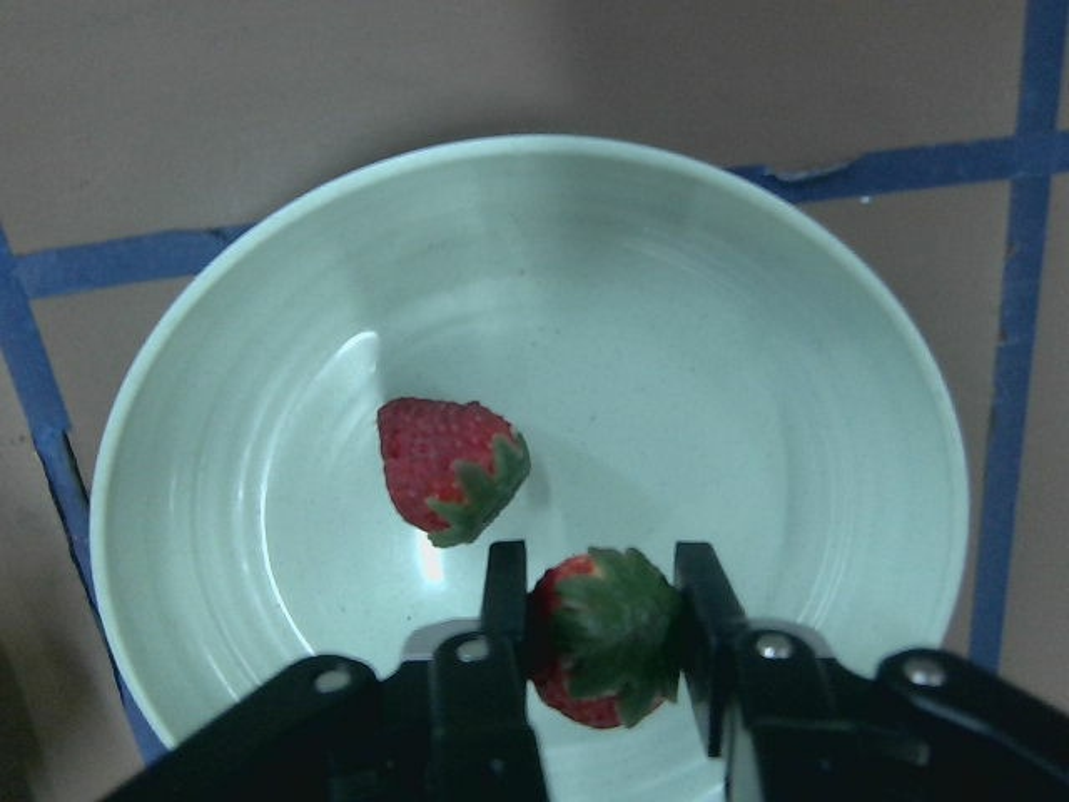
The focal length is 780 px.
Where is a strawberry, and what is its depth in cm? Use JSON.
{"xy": [455, 458], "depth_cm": 15.9}
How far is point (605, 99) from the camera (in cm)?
16.8
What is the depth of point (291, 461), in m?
0.183
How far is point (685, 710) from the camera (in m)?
0.217
